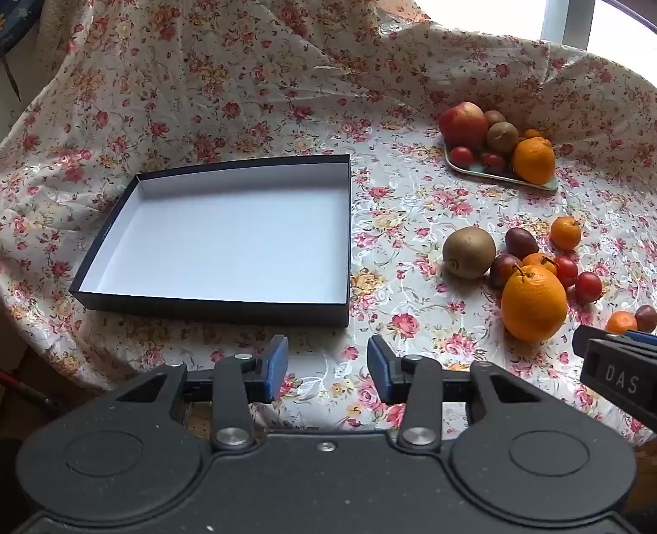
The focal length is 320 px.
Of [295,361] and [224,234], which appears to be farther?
[224,234]

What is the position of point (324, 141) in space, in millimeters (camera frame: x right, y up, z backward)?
(-6, 196, -471)

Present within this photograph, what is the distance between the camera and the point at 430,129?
1.570ft

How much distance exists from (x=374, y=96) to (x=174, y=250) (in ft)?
1.26

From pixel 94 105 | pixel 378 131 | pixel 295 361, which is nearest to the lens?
pixel 295 361

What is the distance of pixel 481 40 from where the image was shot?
0.38 metres

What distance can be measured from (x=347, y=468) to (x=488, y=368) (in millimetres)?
62

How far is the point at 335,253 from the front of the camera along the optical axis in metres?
0.33

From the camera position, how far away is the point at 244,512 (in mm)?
40

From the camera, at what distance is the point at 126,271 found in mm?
340

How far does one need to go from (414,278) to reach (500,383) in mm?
230

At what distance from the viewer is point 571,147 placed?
40.6 centimetres

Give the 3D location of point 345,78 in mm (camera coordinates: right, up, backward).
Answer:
(27, 303, -449)

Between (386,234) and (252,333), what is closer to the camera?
(252,333)

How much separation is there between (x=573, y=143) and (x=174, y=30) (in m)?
0.67

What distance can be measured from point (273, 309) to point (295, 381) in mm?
65

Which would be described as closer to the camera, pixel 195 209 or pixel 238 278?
pixel 238 278

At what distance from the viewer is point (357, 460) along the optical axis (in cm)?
5.4

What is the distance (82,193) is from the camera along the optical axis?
0.33 m

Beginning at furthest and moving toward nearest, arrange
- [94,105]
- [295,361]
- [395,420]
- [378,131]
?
[378,131], [94,105], [295,361], [395,420]

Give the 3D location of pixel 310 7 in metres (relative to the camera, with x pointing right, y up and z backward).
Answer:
(-0.029, 0.415, -0.381)

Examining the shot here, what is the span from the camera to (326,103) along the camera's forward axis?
0.46 metres

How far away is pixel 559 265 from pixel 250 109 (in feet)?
1.53
